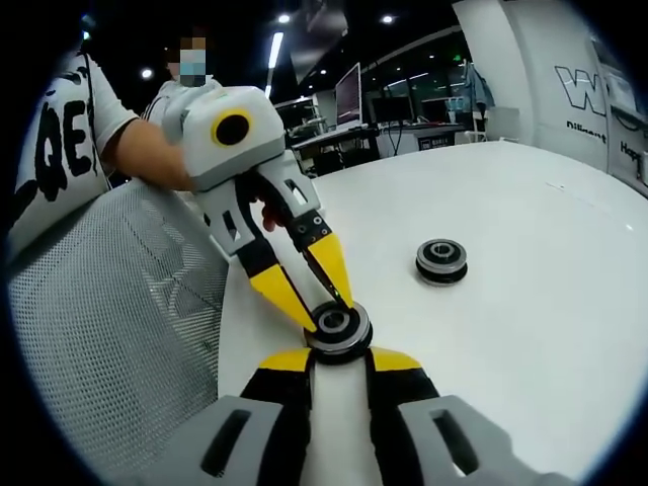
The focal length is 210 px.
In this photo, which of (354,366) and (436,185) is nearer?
(354,366)

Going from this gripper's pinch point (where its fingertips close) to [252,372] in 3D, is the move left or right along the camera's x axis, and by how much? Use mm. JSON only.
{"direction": "left", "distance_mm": 60}

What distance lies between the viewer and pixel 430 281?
15.6 centimetres

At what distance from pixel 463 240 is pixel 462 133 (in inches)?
88.77

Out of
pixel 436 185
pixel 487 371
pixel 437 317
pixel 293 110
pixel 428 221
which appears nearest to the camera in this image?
pixel 487 371

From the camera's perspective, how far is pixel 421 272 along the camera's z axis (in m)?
0.161

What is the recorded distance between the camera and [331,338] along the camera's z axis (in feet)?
0.386

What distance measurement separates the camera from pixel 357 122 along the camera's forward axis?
25.69 inches

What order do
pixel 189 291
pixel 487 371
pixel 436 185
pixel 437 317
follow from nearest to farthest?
1. pixel 487 371
2. pixel 437 317
3. pixel 189 291
4. pixel 436 185

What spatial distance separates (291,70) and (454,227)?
465.3 cm

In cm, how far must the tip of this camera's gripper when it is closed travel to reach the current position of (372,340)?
2.1

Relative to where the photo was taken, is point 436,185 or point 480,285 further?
point 436,185

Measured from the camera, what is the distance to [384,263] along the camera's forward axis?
0.193 m

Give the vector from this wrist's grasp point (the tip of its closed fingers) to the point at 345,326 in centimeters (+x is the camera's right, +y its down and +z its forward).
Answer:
(0.3, -1.6, -0.4)

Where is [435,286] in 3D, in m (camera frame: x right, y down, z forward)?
(0.080, 0.029, 0.152)

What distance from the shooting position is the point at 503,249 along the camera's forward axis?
15.9 centimetres

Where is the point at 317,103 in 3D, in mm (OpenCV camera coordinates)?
(-364, -3232, 3987)

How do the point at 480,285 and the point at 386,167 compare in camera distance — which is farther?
the point at 386,167

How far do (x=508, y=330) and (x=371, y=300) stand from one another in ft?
0.348

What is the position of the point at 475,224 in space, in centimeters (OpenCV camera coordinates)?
(16.2, -2.8, 20.6)

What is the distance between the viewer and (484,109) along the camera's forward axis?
4.807ft

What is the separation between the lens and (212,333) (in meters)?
0.166

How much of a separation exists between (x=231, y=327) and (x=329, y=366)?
100 millimetres

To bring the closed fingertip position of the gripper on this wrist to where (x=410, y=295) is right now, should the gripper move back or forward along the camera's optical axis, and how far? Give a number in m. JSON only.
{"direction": "forward", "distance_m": 0.027}

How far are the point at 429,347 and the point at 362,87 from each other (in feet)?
2.517

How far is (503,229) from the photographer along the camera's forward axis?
18.3cm

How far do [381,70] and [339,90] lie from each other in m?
4.007
